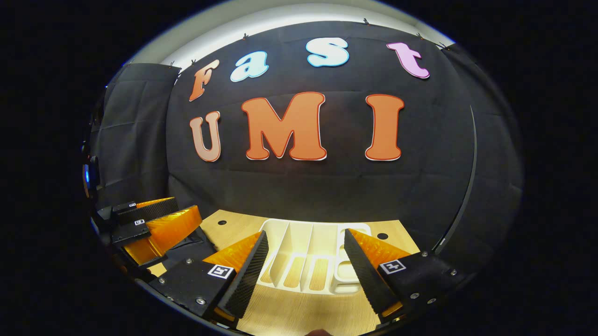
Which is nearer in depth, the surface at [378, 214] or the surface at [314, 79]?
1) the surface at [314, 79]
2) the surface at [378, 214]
1)

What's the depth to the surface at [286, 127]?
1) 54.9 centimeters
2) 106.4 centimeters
1)

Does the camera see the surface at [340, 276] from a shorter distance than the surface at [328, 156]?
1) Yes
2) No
1)

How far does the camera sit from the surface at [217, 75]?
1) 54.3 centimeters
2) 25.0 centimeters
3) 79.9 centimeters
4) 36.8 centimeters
1)

